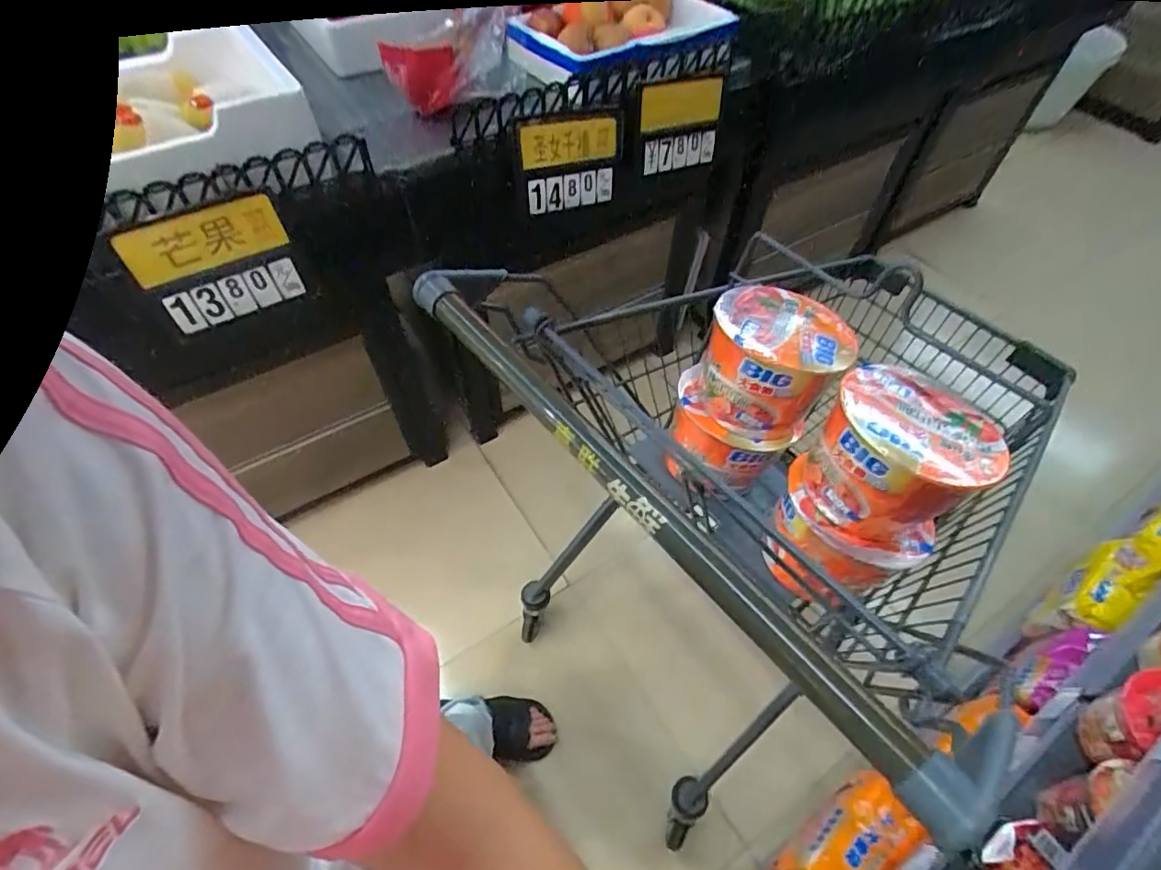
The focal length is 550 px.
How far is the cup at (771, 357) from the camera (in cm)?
58.8
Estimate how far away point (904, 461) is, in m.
0.46
